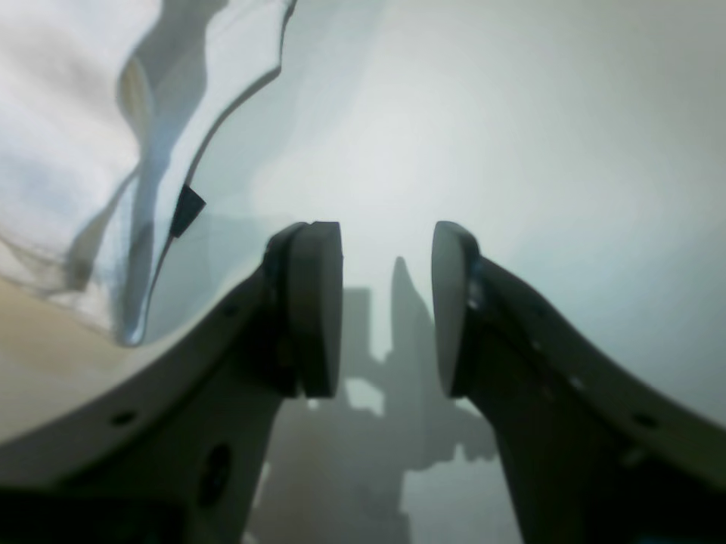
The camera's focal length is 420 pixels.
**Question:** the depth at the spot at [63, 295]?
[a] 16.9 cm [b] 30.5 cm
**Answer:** [a]

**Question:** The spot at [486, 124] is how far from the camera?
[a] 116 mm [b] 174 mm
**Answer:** [b]

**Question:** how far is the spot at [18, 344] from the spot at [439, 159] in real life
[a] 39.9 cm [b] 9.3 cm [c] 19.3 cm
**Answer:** [c]

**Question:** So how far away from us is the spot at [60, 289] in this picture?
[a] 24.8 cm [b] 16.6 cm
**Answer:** [b]

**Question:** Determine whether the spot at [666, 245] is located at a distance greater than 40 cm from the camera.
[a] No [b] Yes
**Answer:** [a]

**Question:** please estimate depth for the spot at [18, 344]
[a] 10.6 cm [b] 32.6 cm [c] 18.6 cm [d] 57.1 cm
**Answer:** [c]

